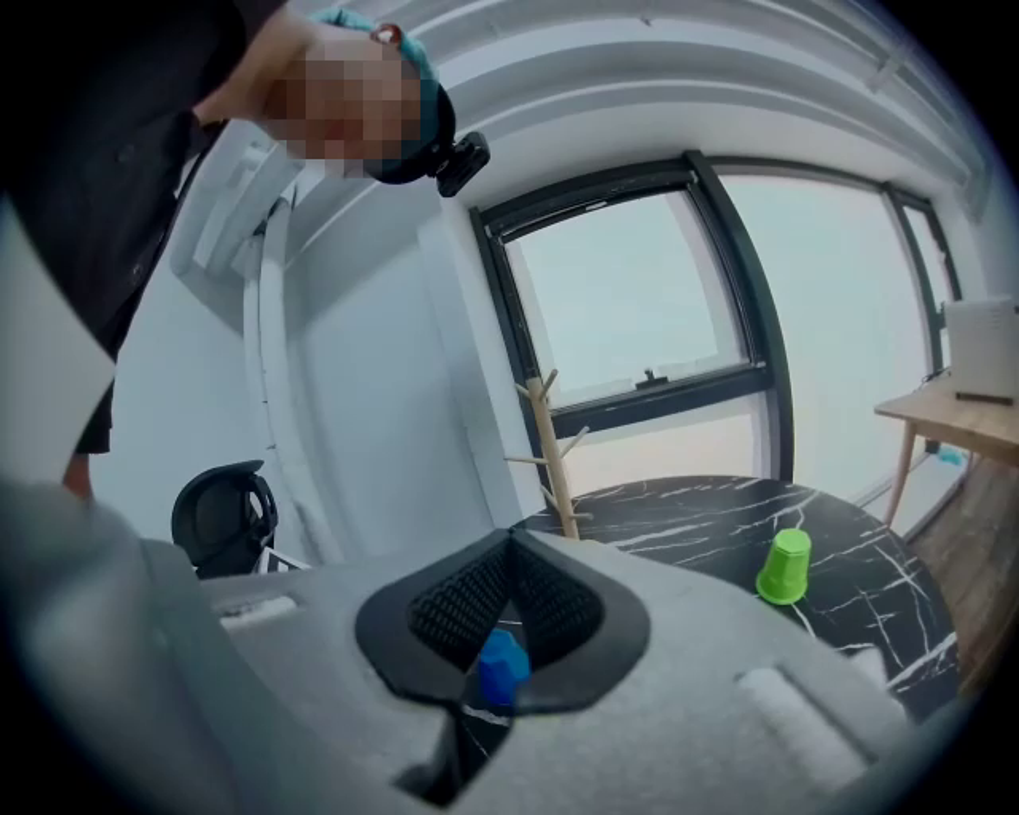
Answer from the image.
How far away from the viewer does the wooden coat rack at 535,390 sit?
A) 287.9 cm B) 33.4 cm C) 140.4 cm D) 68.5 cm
B

